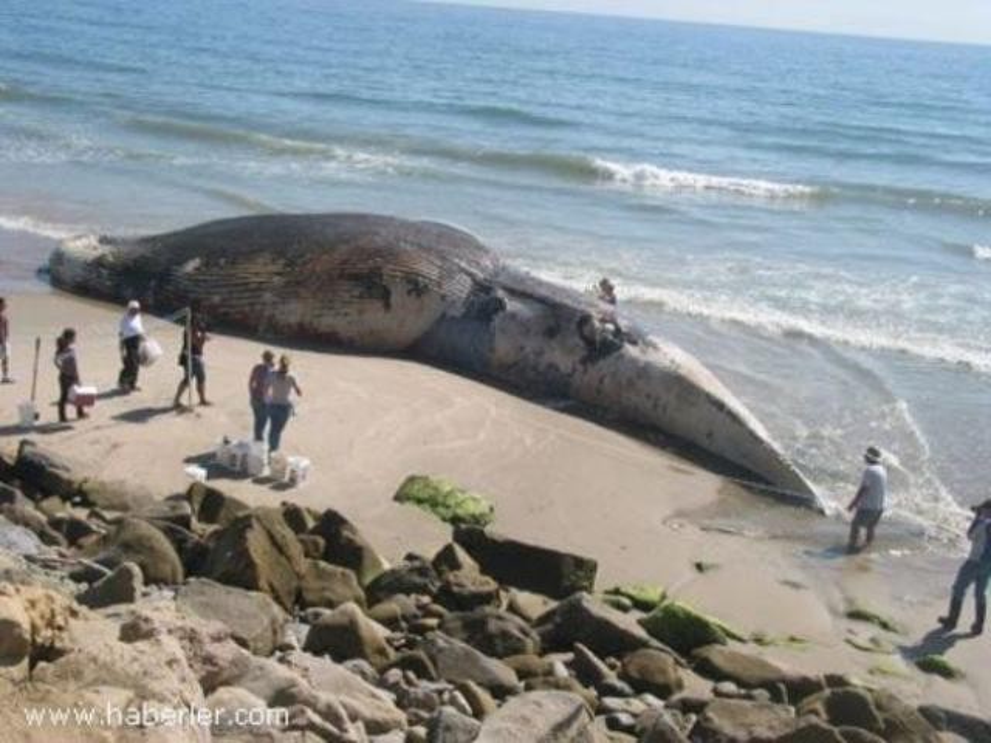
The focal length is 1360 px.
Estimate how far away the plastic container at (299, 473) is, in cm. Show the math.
Opposite edges: (297, 456), (297, 486)
True size ~ 32.7 cm
Apparent size = 486 - 456 = 30 px
Depth = focal length * true size / apparent size = 1360 * 32.7 / 30 = 1482.4 cm
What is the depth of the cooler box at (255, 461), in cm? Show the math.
Opposite edges: (254, 441), (258, 477)
True size ~ 39.4 cm
Apparent size = sqrt((258 - 254)**2 + (477 - 441)**2) = 36 px
Depth = focal length * true size / apparent size = 1360 * 39.4 / 36 = 1488.4 cm
